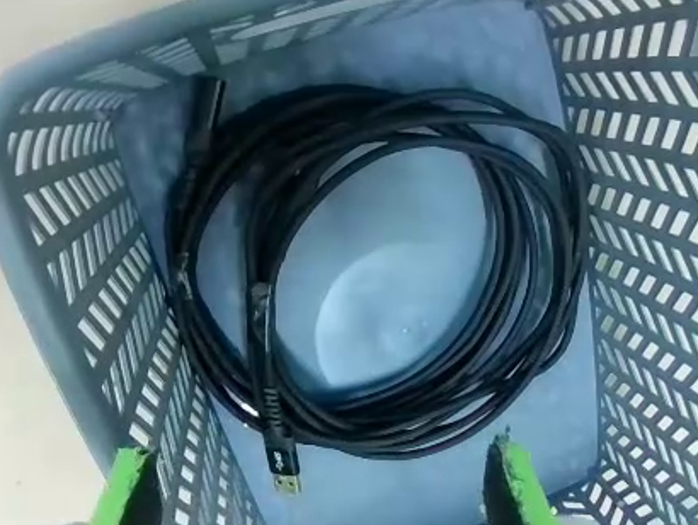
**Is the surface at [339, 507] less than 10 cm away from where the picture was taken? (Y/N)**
N

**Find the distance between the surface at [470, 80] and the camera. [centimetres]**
I'd say 26.4 cm.

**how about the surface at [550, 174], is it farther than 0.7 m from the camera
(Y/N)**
N

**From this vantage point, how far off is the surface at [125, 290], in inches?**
Somewhere near 7.9 in.

